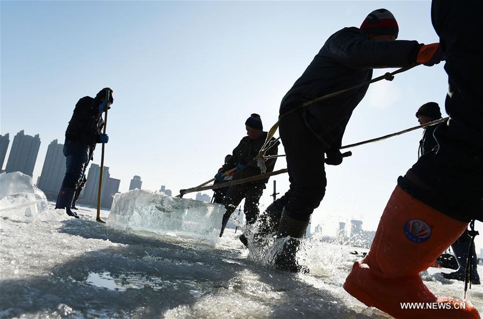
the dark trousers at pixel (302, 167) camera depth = 2.22 meters
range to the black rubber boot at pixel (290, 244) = 2.23 meters
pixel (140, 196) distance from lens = 3.24 meters
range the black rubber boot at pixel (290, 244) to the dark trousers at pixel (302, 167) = 0.45 meters
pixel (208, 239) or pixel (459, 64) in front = Pixel (459, 64)
